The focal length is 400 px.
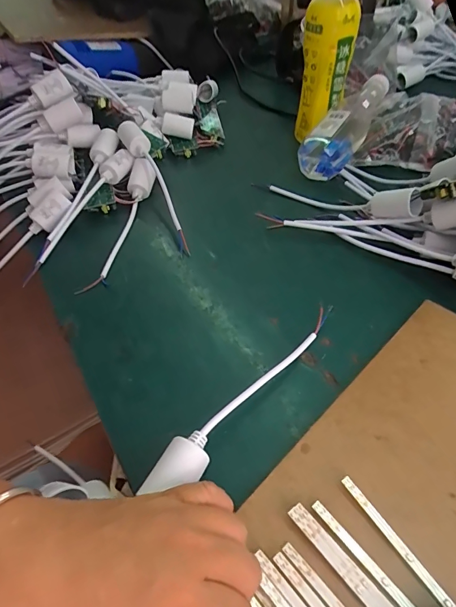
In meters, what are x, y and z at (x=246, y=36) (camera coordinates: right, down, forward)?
(0.038, -0.548, 0.814)

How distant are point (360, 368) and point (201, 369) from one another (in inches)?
5.06

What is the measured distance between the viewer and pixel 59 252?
43.0cm

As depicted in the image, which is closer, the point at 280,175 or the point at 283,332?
the point at 283,332

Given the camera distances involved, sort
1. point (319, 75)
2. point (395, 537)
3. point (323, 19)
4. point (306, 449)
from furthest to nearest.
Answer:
point (319, 75) → point (323, 19) → point (306, 449) → point (395, 537)

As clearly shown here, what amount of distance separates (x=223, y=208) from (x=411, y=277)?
0.730 feet

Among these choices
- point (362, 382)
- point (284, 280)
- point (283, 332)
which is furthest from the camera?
point (284, 280)

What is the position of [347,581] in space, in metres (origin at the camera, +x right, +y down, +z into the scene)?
(0.066, 0.153, 0.219)

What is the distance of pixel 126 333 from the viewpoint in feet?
1.153

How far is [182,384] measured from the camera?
1.039ft

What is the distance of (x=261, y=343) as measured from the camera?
0.339 metres

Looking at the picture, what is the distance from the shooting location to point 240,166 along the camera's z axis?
542mm

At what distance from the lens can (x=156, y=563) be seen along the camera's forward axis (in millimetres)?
172

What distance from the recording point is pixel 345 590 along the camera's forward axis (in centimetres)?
21.8

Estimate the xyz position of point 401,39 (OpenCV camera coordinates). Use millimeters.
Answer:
(293, -447, 672)

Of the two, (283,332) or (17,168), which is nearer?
(283,332)

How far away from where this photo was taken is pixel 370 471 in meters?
0.261

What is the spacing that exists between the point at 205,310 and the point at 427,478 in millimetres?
214

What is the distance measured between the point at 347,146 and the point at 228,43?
0.391 metres

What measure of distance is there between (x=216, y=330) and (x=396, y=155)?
13.74 inches

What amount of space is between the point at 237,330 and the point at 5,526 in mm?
217

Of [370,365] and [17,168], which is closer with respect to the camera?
[370,365]

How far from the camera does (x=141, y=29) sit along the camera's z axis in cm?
78.8
